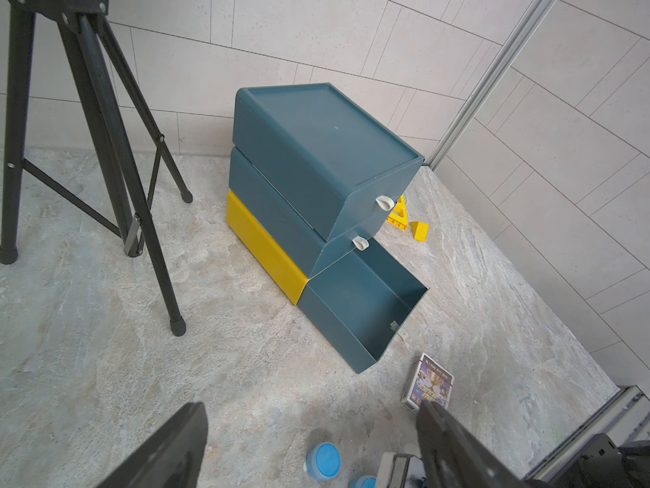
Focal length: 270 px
Distance of pixel (410, 133) from the lens? Reply in plain English.
It's 79.8cm away.
Seen from the camera, which is farther off, pixel (369, 76) or pixel (19, 415)? Reply in plain English.
Pixel (369, 76), it's more distant.
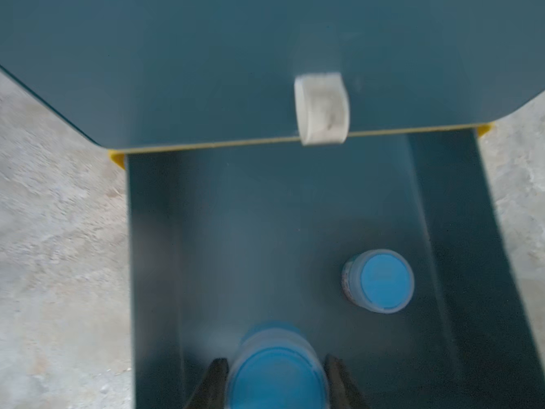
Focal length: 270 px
Distance of pixel (542, 162) from the lens? Reply in plain English.
It's 21.2cm away.
Seen from the camera, which is farther off, pixel (473, 396) or pixel (345, 109)? Reply in plain English.
Pixel (473, 396), it's more distant.
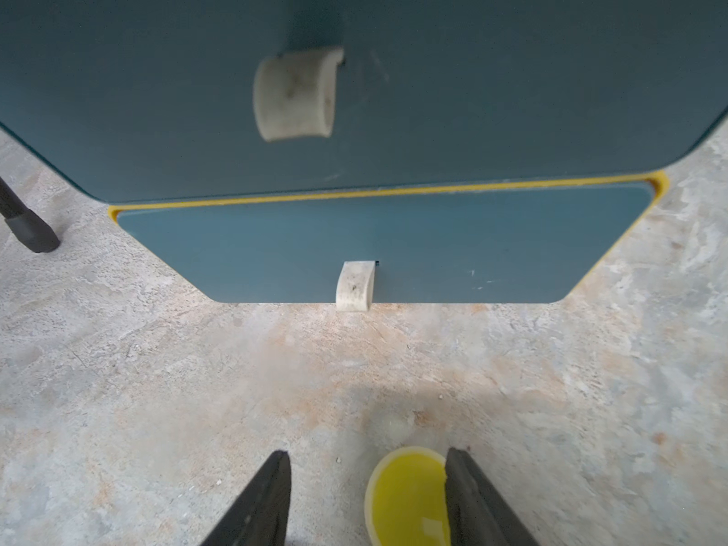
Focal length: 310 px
Distance of pixel (50, 500) from the lens? Reply in plain English.
It's 14.7cm away.
Seen from the camera, which is farther off, pixel (36, 47) or pixel (294, 340)? Reply in plain English.
Pixel (294, 340), it's more distant.
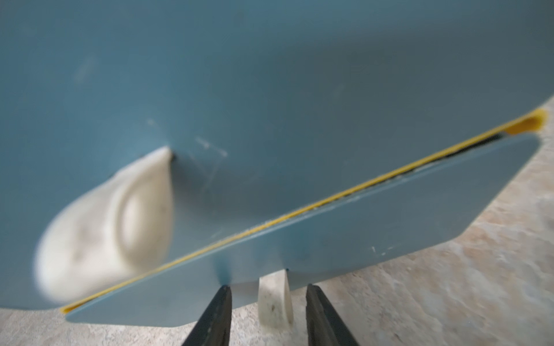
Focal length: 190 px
Distance of pixel (296, 227) from the lens? Reply in plain English.
It's 6.9cm away.
Seen from the camera, which is farther off, pixel (453, 230) or pixel (140, 111)? Reply in plain English.
Pixel (453, 230), it's more distant.
